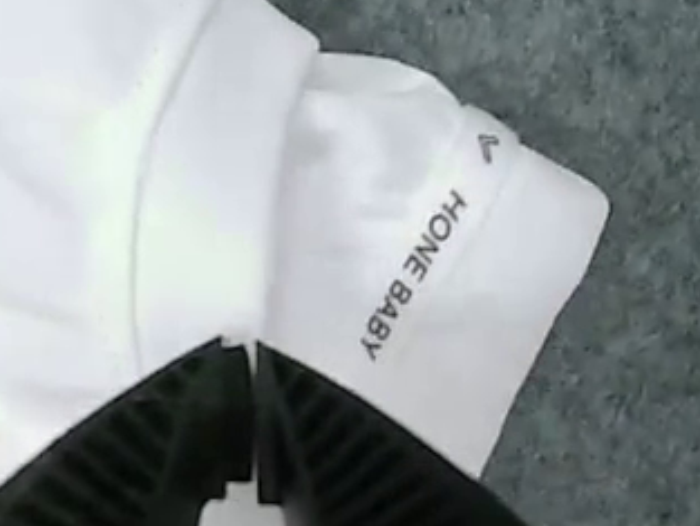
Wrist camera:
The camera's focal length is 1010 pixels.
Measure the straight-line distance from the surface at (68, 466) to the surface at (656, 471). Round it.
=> 16cm or so.
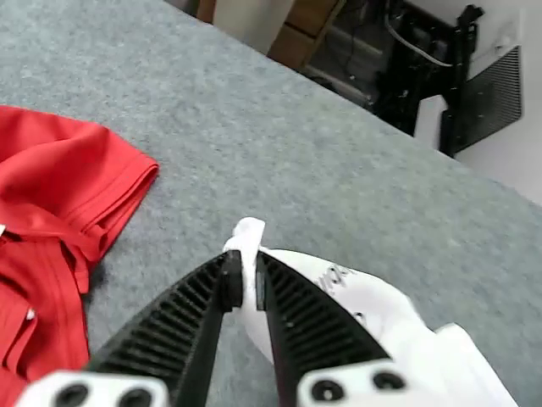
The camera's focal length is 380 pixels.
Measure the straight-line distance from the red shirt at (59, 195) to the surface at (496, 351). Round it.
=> 44cm or so.
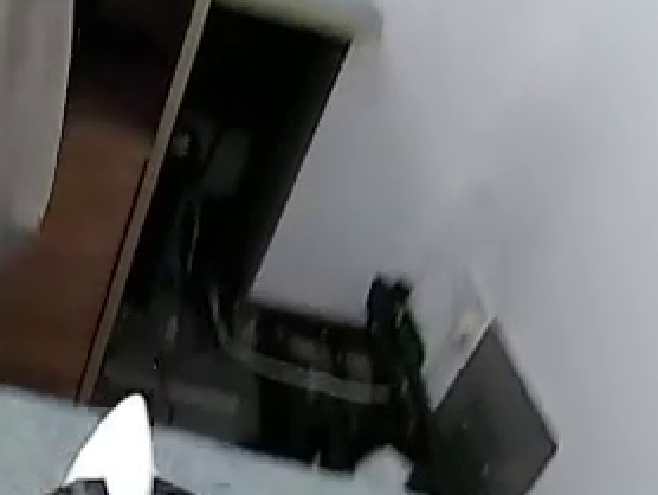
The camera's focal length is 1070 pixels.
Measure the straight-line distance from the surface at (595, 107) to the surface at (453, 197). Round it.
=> 29cm or so.
